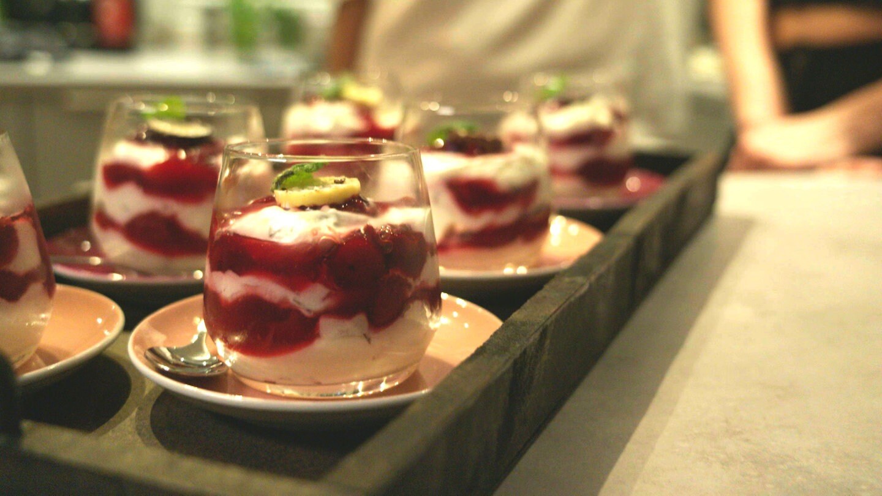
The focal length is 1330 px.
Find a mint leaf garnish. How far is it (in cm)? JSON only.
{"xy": [298, 176], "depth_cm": 50.5}
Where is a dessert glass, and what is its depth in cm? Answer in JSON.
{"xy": [321, 268], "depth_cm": 49.3}
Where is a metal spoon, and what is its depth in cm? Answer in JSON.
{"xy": [187, 357], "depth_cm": 53.1}
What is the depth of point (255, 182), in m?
0.525
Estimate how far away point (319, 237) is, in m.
0.495
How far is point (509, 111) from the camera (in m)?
0.730
